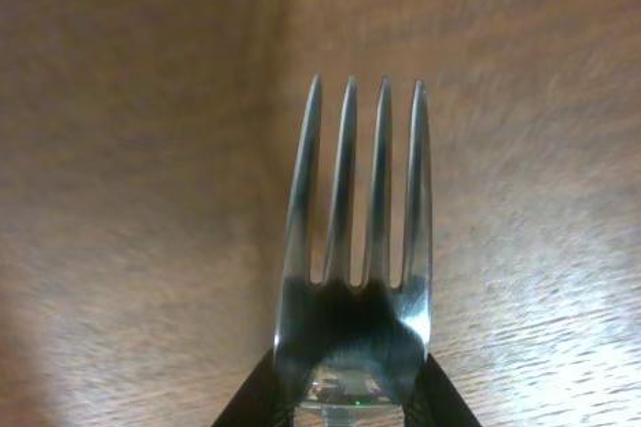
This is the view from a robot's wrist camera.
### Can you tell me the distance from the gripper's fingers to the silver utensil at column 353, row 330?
0.8 in.

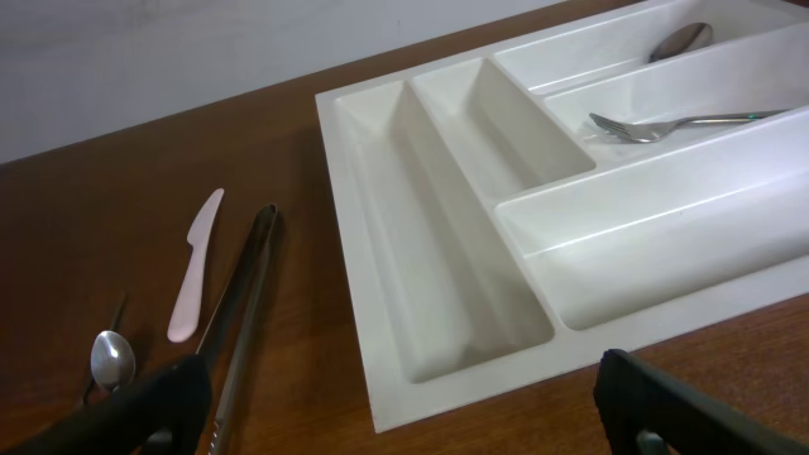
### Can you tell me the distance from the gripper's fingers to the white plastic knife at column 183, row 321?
10.0 in.

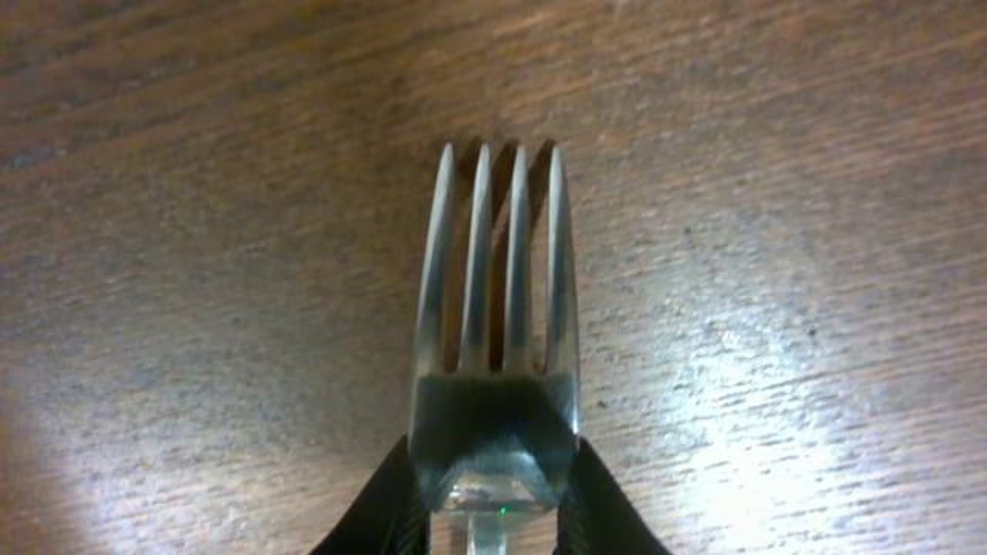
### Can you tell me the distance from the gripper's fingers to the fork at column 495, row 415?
0.9 in.

